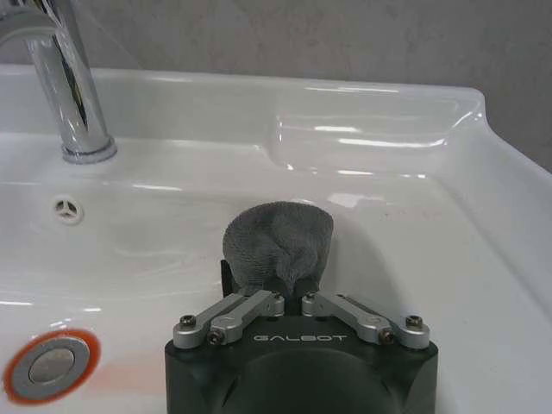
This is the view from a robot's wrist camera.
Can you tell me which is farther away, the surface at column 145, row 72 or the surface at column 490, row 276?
My answer is the surface at column 145, row 72.
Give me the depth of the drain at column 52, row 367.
Close to 29.6 cm.
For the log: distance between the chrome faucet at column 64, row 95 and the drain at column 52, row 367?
Estimated: 23.9 cm.
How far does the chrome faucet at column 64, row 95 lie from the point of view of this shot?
About 28.2 cm.
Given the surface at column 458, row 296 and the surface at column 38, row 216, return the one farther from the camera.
The surface at column 38, row 216 is further away.
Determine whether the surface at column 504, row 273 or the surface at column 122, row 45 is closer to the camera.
The nearer one is the surface at column 504, row 273.
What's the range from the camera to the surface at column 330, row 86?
About 34.2 cm from the camera.
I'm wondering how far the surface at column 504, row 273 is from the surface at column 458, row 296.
Roughly 4.8 cm.
